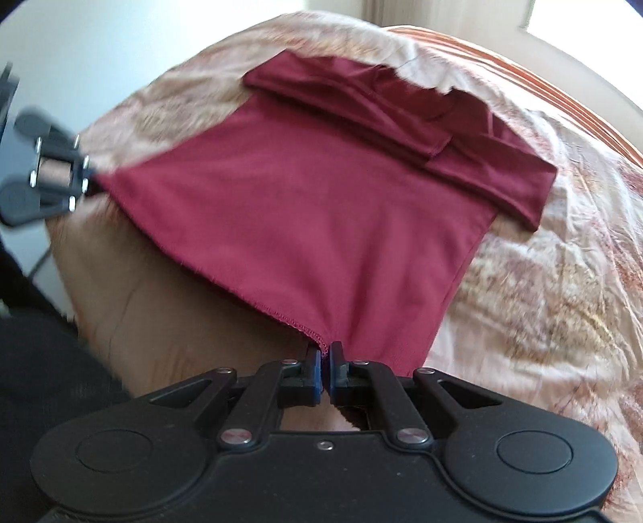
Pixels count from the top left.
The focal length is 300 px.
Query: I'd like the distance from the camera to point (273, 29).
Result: Roughly 559 millimetres.
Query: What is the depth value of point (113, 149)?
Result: Roughly 393 millimetres.
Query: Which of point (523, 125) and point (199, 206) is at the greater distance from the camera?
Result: Point (523, 125).
